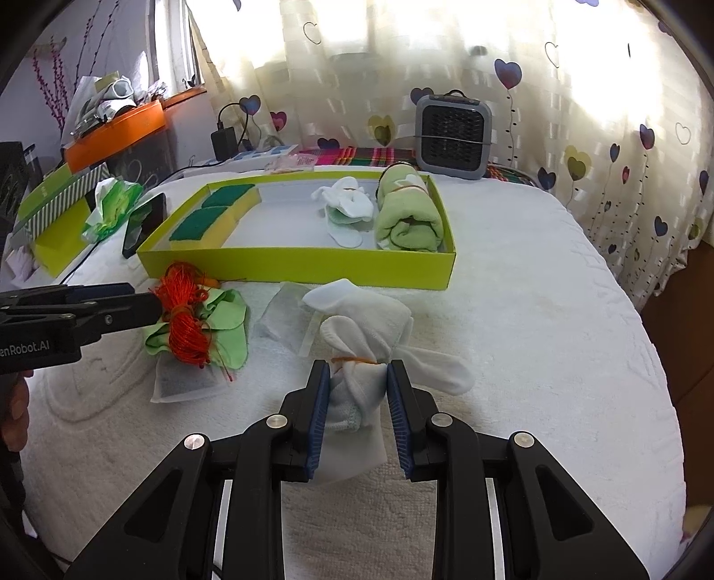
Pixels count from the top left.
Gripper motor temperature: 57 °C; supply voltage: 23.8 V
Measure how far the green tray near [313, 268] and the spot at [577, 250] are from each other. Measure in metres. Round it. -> about 0.29 metres
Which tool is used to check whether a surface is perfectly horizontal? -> A spirit level.
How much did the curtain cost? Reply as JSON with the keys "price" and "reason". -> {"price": null, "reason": "A photo can't show what the curtain cost."}
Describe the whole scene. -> A robot gripper is at a table covered with a white cloth, with a bundle of tied white fabric between its black jaws. Various household items are laid out on the table, including a shallow box with things inside it. Behind the table, daylight comes through a pale curtain patterned with hearts.
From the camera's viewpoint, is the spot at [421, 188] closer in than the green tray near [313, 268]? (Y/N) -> N
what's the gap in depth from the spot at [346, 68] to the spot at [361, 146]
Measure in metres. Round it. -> about 0.12 metres
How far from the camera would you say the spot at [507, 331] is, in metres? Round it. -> about 0.17 metres
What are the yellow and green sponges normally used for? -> Scrubbing and washing dishes or surfaces.
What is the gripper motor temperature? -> The gripper motor temperature is 57 °C.
